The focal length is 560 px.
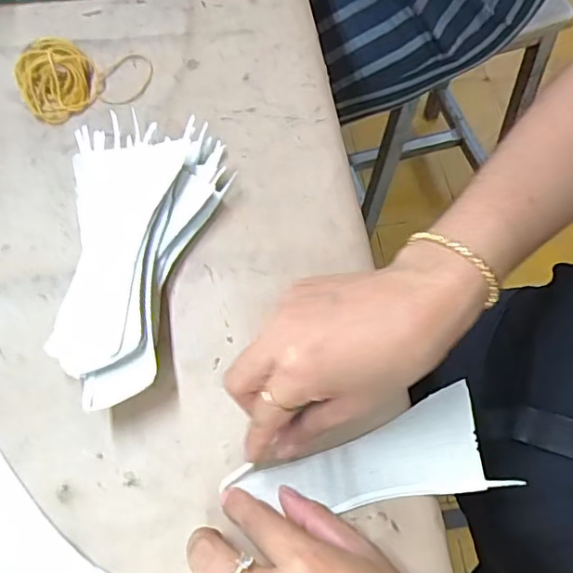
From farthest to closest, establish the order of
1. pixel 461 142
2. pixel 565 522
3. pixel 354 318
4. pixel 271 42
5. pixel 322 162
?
pixel 461 142 → pixel 271 42 → pixel 322 162 → pixel 565 522 → pixel 354 318

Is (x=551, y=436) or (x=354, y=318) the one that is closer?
(x=354, y=318)

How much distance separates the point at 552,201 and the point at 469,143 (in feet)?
3.46

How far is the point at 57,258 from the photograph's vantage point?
379 mm

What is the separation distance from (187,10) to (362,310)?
35.0cm

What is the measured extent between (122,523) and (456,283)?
0.22 m

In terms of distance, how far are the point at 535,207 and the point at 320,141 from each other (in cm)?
18.3

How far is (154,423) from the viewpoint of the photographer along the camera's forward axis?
1.109 ft

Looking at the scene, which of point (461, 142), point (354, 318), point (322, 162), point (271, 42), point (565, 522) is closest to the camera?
point (354, 318)

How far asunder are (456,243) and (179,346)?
0.585 feet

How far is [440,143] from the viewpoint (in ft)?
4.09

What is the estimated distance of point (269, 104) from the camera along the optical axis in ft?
1.46

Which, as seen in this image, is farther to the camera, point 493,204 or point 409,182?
point 409,182

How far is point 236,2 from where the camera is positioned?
0.49 metres

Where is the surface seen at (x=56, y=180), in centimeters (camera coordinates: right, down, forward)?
(-16.6, -7.6, 40.8)

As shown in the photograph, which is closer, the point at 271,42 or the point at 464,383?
the point at 464,383

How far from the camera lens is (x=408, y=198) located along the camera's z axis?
137.7 cm

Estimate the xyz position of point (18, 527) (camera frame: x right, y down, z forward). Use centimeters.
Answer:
(-14.6, 13.2, 30.8)

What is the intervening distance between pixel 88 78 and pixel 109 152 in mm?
90

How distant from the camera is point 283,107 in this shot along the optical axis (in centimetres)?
44.4

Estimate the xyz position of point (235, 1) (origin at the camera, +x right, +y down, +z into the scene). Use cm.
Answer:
(-4.4, -24.8, 49.2)

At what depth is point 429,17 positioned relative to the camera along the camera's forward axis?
67.0 cm

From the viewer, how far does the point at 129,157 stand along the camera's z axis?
39.0cm
